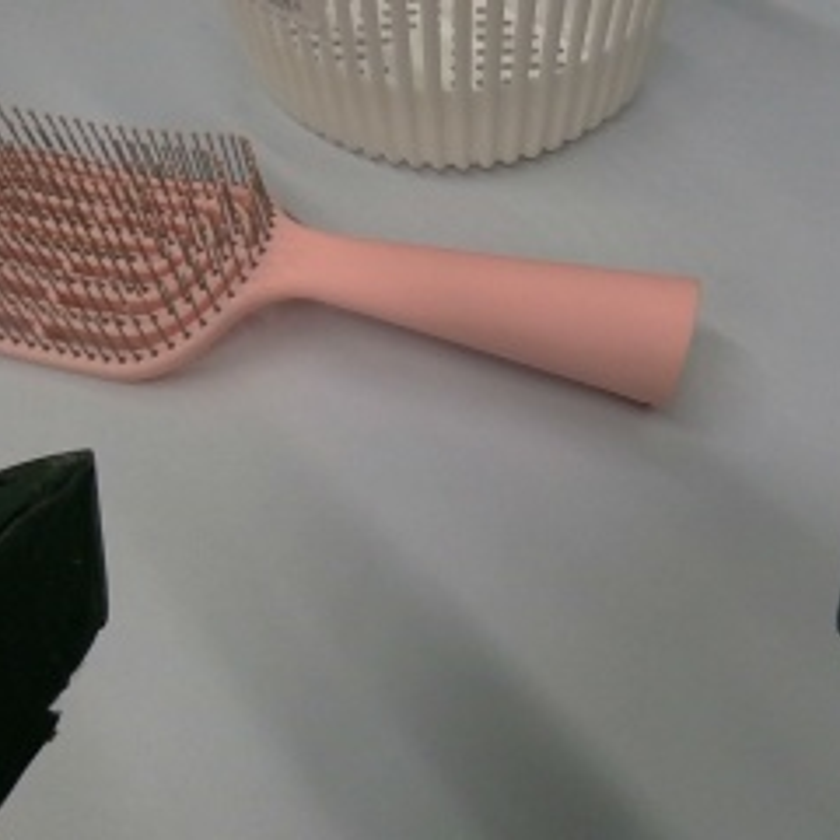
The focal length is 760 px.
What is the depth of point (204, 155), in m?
0.249
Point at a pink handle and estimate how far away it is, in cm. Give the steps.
Pixel: (593, 323)
Opposite edges: (268, 281), (687, 343)
Apparent size = √((687 − 268)² + (343 − 281)²) = 424 px
Physical size ≈ 10.1 cm
Depth = focal length × physical size ÷ apparent size = 760 × 10.1 ÷ 424 = 18.1 cm
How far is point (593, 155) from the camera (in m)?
0.235
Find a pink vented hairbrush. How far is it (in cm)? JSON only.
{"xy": [78, 239], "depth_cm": 21.7}
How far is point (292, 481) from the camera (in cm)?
18.5
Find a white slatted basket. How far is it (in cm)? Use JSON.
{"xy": [439, 82], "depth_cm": 20.3}
